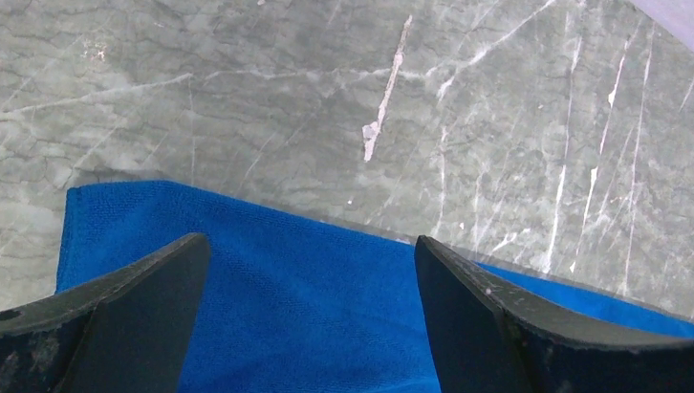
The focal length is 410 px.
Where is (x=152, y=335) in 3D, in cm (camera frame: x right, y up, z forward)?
(-4.9, -3.5, 10.2)

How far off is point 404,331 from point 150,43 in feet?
0.774

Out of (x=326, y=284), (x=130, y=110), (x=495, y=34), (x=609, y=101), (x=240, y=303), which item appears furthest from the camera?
(x=609, y=101)

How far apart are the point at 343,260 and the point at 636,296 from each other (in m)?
0.326

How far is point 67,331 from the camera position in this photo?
0.068m

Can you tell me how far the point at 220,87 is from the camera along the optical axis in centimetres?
22.9

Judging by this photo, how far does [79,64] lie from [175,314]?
153 mm

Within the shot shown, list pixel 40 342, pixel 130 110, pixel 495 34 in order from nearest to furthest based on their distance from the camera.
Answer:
pixel 40 342
pixel 130 110
pixel 495 34

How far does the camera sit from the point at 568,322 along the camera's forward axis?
2.98 inches

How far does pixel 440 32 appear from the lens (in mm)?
293

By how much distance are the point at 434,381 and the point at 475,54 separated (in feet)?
0.777

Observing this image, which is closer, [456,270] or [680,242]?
[456,270]

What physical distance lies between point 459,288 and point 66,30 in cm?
21.7

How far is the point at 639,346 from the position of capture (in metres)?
0.045

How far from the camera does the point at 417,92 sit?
287 mm

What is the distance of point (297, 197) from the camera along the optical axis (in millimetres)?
253

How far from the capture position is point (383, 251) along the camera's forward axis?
27.8 cm

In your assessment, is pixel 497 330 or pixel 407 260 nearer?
pixel 497 330

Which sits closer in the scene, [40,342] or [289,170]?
[40,342]

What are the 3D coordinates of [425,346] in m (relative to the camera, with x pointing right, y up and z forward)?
(0.055, -0.104, 0.290)

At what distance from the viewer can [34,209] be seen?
0.633 ft

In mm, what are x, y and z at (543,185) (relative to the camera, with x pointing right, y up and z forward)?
(162, 9, 347)

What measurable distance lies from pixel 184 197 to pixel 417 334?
18.0 centimetres
